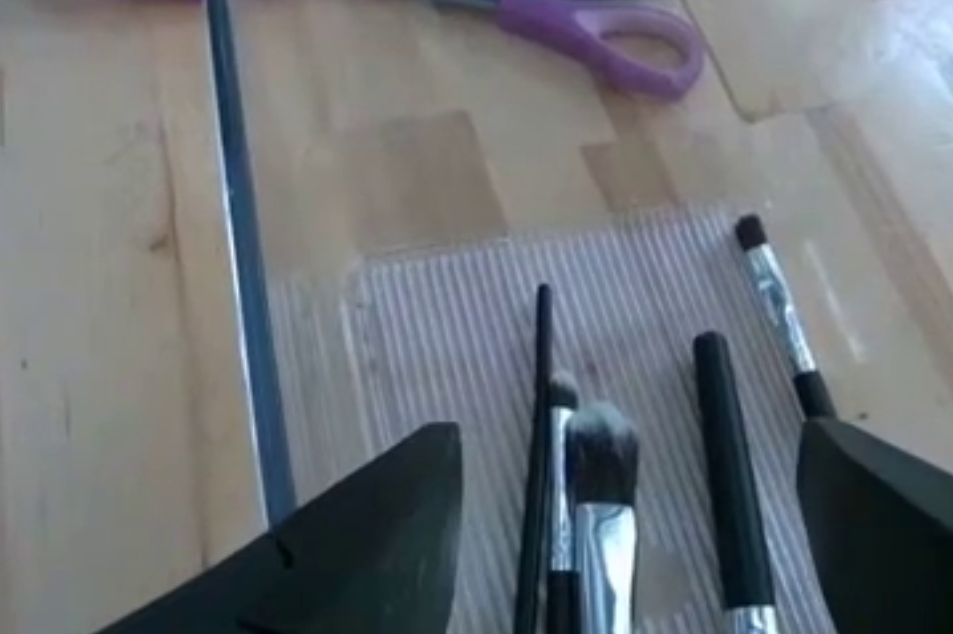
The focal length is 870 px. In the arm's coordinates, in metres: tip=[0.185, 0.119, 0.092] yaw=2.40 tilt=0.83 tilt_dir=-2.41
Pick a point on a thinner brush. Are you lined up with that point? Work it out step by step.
Thinner brush: pixel (564, 393)
Spot straight below the gripper: (568, 600)
Error right in the image ≈ -0.002 m
Error up in the image ≈ 0.052 m
Image right, in the arm's axes = (cos(yaw), sin(yaw)) = (cos(2.40), sin(2.40)) = (-0.737, 0.675)
Image up, in the arm's axes = (-sin(yaw), cos(yaw)) = (-0.675, -0.737)
Move = error right × image right + error up × image up = -0.002 × (-0.737, 0.675) + 0.052 × (-0.675, -0.737) = (-0.034, -0.040) m
Goal = tip + move = (0.185, 0.119) + (-0.034, -0.040) = (0.151, 0.079) m
Length of the move = √((-0.034)² + (-0.040)²) = 0.052 m
Lined up (within 0.02 m)? 0.052 ≥ 0.02, so no
